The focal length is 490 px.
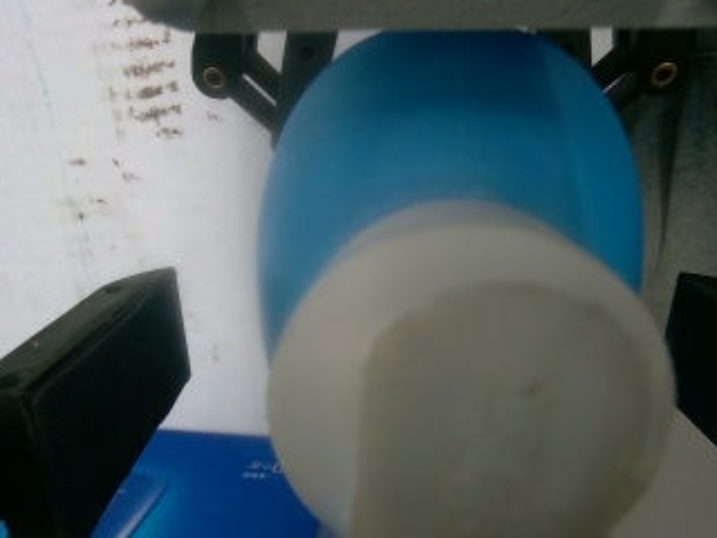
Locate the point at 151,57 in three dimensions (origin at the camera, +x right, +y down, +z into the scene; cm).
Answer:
(-10.8, -11.1, 25.6)

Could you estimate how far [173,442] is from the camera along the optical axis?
322mm

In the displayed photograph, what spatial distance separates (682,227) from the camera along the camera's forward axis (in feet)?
1.133

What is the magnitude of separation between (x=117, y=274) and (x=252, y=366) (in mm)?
99

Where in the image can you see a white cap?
[469,393]

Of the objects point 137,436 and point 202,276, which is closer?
point 137,436

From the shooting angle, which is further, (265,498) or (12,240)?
(12,240)

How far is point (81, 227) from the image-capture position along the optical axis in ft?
0.962

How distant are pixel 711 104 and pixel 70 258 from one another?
43.6 cm

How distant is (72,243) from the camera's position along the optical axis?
29.7cm

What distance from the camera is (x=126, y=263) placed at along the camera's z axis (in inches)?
11.70

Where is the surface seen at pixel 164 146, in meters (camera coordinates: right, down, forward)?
(-0.106, -0.067, 0.270)

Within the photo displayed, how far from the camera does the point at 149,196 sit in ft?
0.922

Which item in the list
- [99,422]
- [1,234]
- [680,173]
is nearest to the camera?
[99,422]

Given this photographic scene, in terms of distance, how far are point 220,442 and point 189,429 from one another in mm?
26

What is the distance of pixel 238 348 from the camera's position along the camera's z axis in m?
0.305

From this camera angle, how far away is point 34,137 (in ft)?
0.916

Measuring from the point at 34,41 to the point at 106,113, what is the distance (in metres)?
0.050

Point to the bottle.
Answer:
(447, 158)
